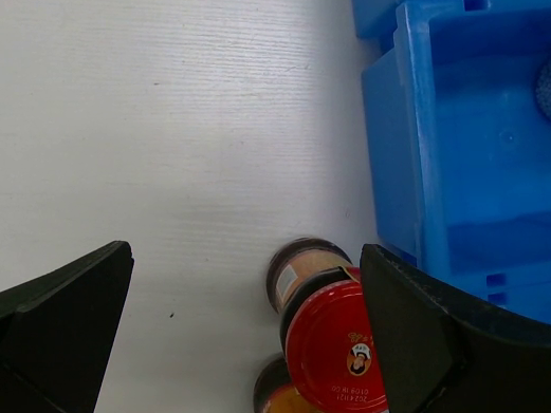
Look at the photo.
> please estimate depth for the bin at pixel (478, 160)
Approximately 32.8 cm.
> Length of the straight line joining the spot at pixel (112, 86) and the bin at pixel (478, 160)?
Roughly 28.3 cm in a straight line.
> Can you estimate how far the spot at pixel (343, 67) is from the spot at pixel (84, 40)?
Best guess: 19.0 cm.
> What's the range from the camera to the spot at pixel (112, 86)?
About 29.7 cm.
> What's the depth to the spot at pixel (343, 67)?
About 31.2 cm.
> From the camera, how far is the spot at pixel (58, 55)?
About 29.1 cm.
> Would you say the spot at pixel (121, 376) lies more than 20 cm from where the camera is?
Yes
